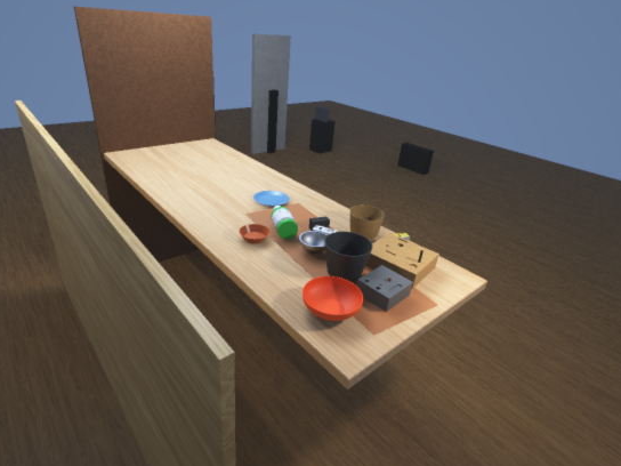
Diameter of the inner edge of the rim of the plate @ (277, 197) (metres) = 0.129
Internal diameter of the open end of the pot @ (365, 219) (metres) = 0.106
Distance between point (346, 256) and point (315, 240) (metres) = 0.217
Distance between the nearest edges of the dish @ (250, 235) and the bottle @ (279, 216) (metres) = 0.022
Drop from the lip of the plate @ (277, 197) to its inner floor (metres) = 0.008
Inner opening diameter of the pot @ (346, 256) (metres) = 0.122
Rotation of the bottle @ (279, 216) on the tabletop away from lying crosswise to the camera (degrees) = 73
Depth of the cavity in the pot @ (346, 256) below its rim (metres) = 0.086
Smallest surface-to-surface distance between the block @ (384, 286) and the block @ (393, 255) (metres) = 0.019
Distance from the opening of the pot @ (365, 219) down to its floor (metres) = 0.068
